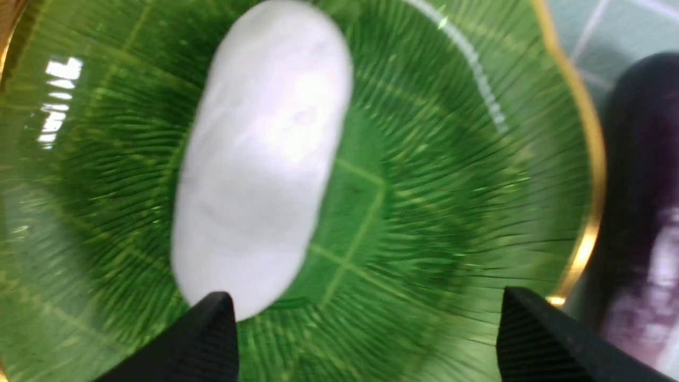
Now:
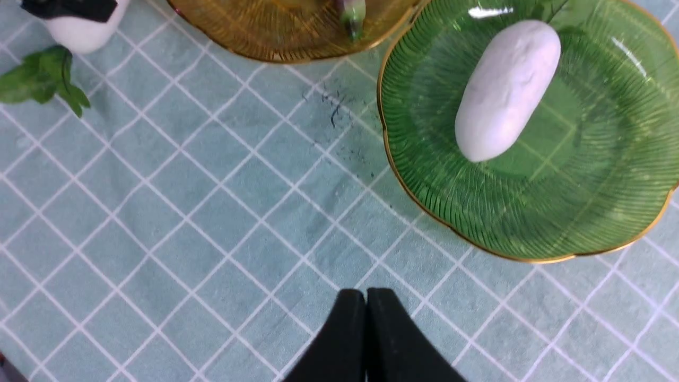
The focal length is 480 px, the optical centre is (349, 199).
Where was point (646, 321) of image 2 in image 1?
out of view
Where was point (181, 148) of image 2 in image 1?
out of view
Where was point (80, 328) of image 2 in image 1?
out of view
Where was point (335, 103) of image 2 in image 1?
out of view
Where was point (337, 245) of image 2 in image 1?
out of view
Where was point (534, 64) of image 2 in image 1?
[222, 115]
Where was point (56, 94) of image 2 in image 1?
out of view
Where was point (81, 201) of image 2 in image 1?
out of view
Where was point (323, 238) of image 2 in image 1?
out of view
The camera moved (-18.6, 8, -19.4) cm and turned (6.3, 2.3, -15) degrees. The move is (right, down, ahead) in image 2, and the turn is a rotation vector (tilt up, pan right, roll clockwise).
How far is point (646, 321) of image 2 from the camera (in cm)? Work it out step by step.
Match in image 1: out of view, so can't triangulate
Estimated depth: about 38.1 cm
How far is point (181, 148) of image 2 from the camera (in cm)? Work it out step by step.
Match in image 1: out of view, so can't triangulate
Estimated depth: about 41.2 cm
